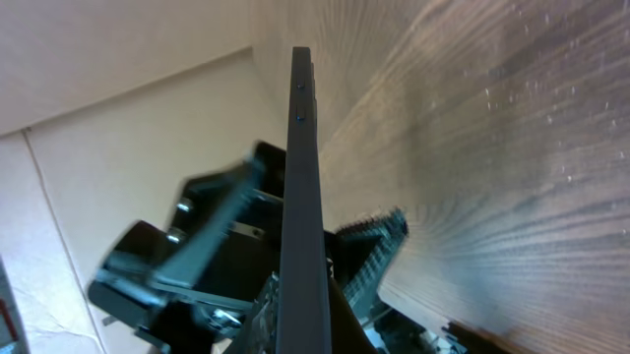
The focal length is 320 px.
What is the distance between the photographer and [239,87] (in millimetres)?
955

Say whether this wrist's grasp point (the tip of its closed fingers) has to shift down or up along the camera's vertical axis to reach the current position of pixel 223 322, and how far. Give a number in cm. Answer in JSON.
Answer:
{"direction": "down", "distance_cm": 7.4}

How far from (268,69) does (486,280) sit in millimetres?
711

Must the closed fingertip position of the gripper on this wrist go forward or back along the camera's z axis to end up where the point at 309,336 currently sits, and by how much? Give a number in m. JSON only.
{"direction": "back", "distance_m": 0.034}

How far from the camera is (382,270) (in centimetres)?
19.8

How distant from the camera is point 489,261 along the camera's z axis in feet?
1.085

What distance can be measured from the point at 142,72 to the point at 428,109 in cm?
73.9

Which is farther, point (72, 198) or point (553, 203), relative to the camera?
point (72, 198)

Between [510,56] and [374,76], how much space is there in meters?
0.180

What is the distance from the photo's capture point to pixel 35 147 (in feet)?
2.740

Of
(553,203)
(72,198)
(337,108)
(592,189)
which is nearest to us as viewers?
(592,189)

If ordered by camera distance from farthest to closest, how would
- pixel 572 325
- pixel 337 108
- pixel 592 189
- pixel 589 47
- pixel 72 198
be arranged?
pixel 72 198
pixel 337 108
pixel 572 325
pixel 592 189
pixel 589 47

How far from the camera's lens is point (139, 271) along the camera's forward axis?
0.238 m

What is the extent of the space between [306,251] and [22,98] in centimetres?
89.8

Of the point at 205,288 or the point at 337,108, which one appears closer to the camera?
the point at 205,288

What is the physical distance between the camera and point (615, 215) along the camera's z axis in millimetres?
193

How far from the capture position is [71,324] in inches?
33.18

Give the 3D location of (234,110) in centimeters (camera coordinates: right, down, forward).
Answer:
(-22.8, -19.2, 94.2)

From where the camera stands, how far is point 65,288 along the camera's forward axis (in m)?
0.840

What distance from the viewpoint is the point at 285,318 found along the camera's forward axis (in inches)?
2.46

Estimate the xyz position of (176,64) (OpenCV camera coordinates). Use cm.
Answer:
(-35.0, -28.7, 82.1)

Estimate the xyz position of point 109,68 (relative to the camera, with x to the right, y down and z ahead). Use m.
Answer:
(-0.461, -0.245, 0.722)

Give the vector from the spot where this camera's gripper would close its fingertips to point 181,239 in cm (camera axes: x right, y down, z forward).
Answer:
(-6.8, -0.2, 7.1)

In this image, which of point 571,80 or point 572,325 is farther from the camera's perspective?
point 572,325

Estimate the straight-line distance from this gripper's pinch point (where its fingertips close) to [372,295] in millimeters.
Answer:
130

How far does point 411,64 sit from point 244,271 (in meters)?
0.240

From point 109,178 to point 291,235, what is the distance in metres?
0.958
